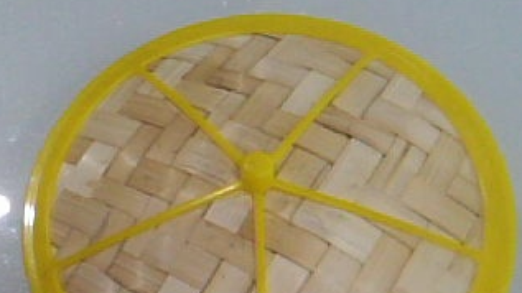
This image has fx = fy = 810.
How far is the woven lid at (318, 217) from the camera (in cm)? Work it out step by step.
Physical size ≈ 21.5 cm
Endpoints: (29, 270), (507, 184)
Size in the image = sqrt((507 - 29)^2 + (270 - 184)^2) = 486 px
Depth = focal length * physical size / size in the image = 810 * 21.5 / 486 = 35.8 cm
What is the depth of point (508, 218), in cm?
35.3
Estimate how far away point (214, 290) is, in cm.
33.7
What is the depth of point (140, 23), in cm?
44.9
